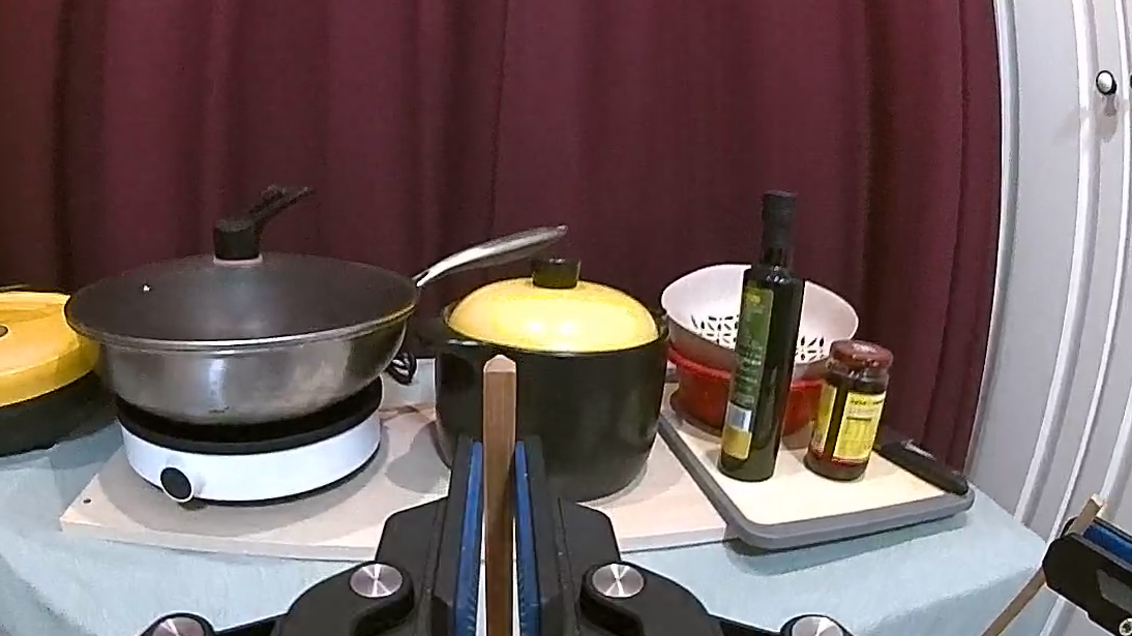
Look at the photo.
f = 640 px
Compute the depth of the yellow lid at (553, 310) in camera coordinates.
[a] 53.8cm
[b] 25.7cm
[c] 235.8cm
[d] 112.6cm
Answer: a
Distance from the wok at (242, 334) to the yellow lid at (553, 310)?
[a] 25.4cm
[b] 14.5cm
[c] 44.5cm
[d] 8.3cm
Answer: a
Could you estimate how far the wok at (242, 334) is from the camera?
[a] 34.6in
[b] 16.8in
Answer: b
